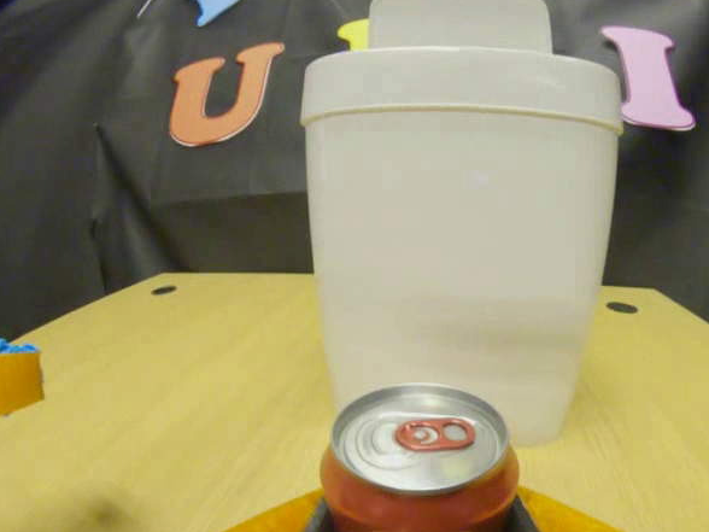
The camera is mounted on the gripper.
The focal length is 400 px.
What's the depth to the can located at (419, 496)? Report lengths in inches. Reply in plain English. 3.2 in from the camera.
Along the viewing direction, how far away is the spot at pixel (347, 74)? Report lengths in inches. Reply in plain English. 7.8 in or so.
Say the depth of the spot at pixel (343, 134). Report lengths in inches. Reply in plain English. Approximately 8.2 in.
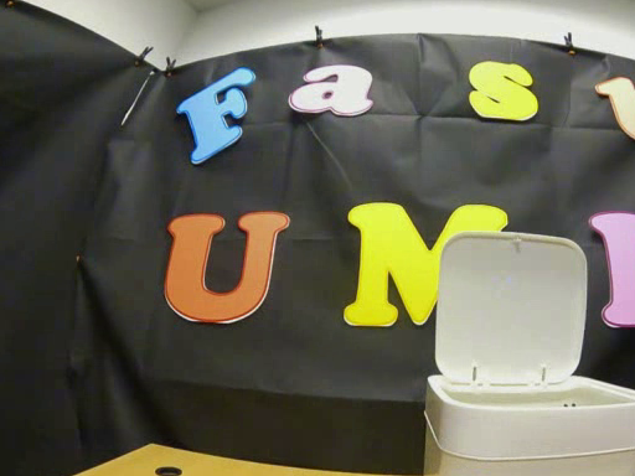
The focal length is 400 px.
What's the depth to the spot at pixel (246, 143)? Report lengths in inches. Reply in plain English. 41.3 in from the camera.
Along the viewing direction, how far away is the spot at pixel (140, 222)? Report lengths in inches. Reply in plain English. 38.1 in or so.
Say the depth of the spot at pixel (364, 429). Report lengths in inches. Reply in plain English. Approximately 26.8 in.
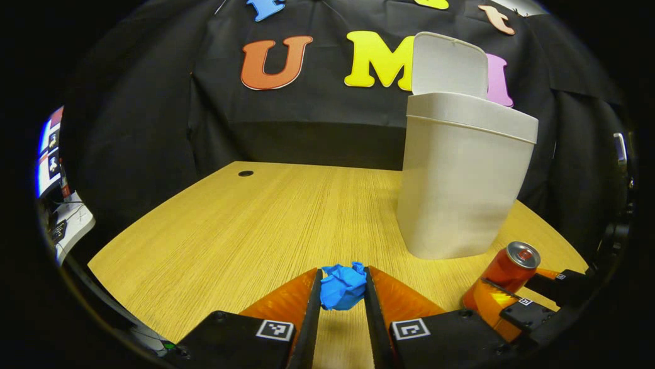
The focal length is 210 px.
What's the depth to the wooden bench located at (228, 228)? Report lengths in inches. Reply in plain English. 13.9 in from the camera.
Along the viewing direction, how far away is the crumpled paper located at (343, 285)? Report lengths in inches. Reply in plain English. 4.7 in or so.
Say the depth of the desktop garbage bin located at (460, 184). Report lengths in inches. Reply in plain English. Approximately 8.7 in.
